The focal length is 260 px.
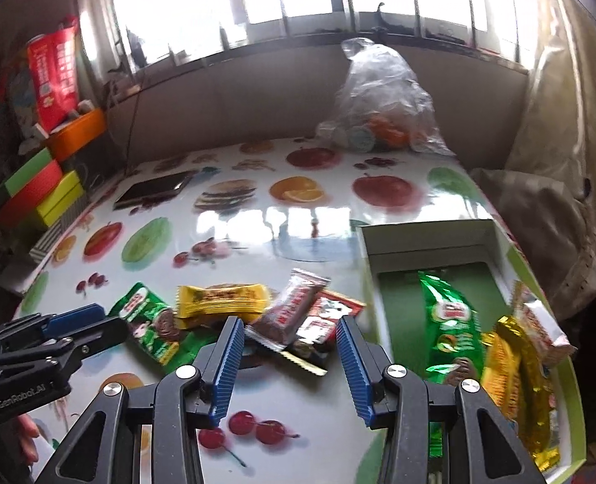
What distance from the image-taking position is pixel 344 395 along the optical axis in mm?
146

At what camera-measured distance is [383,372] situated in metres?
0.075

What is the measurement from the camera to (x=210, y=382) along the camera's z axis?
6.9 cm

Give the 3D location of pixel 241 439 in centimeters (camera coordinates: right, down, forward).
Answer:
(-3.6, 12.9, 12.9)

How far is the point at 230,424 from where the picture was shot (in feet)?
0.448

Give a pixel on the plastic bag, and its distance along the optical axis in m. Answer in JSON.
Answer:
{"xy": [384, 93], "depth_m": 0.336}

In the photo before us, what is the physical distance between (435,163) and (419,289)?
10.50 inches

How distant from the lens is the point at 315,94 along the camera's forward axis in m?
0.474

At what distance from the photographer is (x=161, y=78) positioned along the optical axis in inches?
18.62

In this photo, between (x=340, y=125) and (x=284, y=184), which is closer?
(x=284, y=184)

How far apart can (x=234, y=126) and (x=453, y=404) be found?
600mm

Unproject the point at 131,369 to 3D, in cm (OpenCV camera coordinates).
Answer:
(-14.6, 11.0, 17.0)

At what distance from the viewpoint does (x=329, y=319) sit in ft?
0.584

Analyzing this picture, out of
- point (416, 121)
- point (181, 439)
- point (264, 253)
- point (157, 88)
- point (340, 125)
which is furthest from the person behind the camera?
point (157, 88)

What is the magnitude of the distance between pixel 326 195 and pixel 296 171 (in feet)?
0.283

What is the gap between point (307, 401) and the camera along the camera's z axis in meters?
0.146

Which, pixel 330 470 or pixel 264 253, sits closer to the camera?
pixel 330 470

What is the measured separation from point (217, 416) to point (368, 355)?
0.188 feet

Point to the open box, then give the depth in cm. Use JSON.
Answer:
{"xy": [430, 231], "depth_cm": 21.4}
